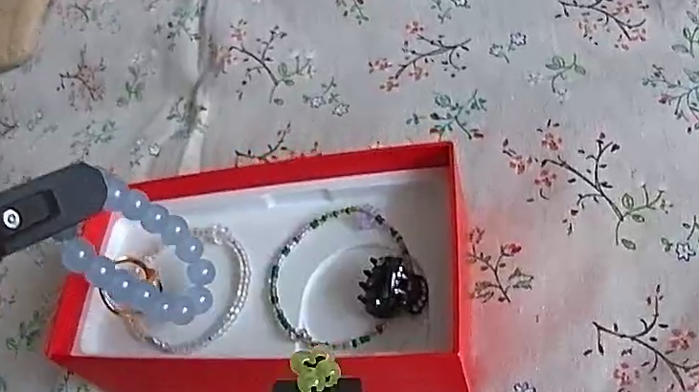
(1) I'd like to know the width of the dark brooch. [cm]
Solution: 2.6 cm.
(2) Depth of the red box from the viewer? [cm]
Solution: 20.8 cm.
